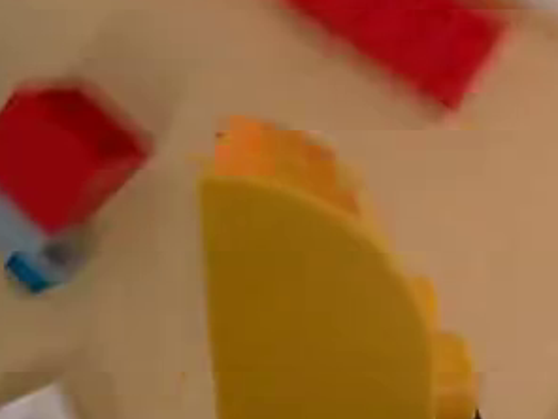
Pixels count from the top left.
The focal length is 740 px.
- further back: the curved yellow block at 308,389 or point 557,259: point 557,259
- point 157,134 depth (from camera) (inches): 9.2
- lens-to-point 391,276 distance (inches): 2.5
- camera range to point 419,329 (inches): 2.6
- camera range to point 104,265 (inches): 9.1
- point 313,416 camera depth (inches): 2.7
